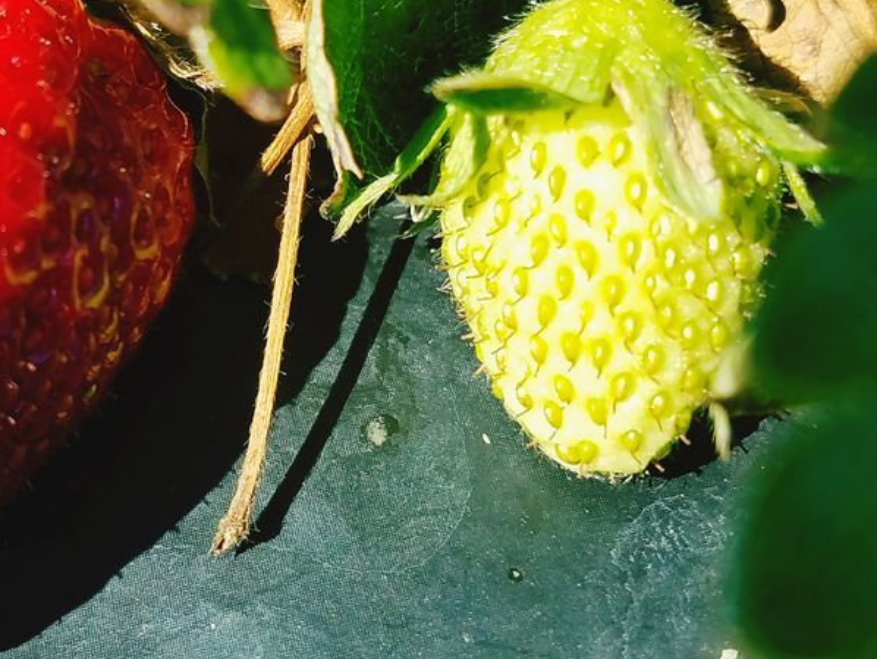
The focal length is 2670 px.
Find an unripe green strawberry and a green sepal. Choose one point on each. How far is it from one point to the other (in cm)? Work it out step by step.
Unripe green strawberry: at (610, 223), depth ≈ 15.2 cm
Green sepal: at (631, 77), depth ≈ 15.1 cm
Difference in the image plane ≈ 0.8 cm
Depth difference = 15.2 - 15.1 = 0.1 cm
Total distance = sqrt(difference in the image plane^2 + depth difference^2) = sqrt(0.8^2 + 0.1^2) = 0.8 cm
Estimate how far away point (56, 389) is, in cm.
16.3
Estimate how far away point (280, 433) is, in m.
0.176
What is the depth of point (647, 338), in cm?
15.3
